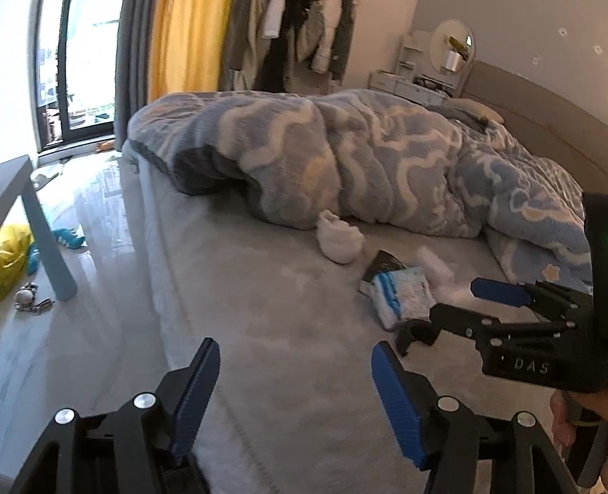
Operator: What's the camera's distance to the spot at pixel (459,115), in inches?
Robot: 55.4 in
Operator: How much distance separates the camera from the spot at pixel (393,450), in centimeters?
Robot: 16.0 cm
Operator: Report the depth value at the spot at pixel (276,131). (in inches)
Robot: 11.1 in
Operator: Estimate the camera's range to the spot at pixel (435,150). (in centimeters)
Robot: 42.8 cm
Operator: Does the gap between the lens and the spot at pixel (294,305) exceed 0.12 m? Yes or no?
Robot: yes
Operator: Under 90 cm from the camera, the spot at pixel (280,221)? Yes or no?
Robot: yes
